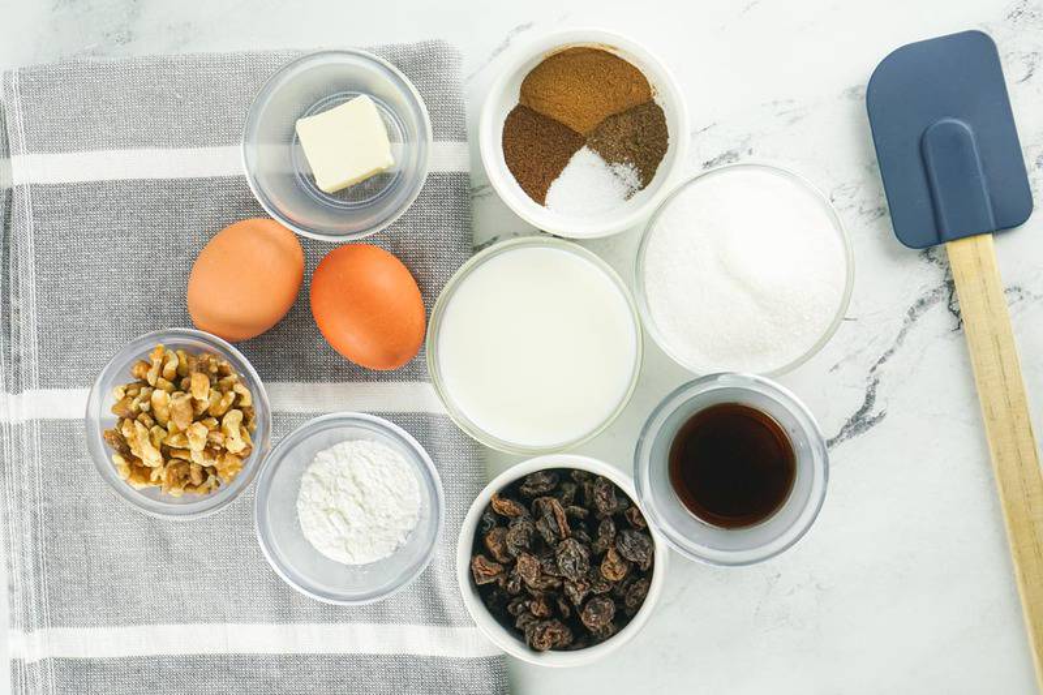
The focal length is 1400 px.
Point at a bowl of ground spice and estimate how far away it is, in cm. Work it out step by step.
Position in the image: (583, 134)
Endpoints: (507, 202), (661, 64)
Apparent size = √((661 − 507)² + (202 − 64)²) = 207 px
Actual size ≈ 9.0 cm
Distance from the camera = focal length × actual size ÷ apparent size = 1400 × 9.0 ÷ 207 = 60.9 cm
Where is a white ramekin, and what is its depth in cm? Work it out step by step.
Position in the image: (511, 636)
Endpoints: (532, 459), (571, 665)
Apparent size = √((571 − 532)² + (665 − 459)²) = 210 px
Actual size ≈ 8.9 cm
Distance from the camera = focal length × actual size ÷ apparent size = 1400 × 8.9 ÷ 210 = 59.3 cm
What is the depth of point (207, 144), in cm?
62.2
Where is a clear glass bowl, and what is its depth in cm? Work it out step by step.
Position in the image: (440, 322)
Endpoints: (494, 447), (554, 239)
Apparent size = √((554 − 494)² + (447 − 239)²) = 216 px
Actual size ≈ 9.4 cm
Distance from the camera = focal length × actual size ÷ apparent size = 1400 × 9.4 ÷ 216 = 60.9 cm
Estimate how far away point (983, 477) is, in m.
0.630
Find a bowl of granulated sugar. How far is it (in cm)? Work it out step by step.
Position in the image: (745, 270)
Endpoints: (643, 320), (838, 223)
Apparent size = √((838 − 643)² + (320 − 223)²) = 218 px
Actual size ≈ 9.3 cm
Distance from the camera = focal length × actual size ÷ apparent size = 1400 × 9.3 ÷ 218 = 59.7 cm
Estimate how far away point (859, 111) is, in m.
0.628
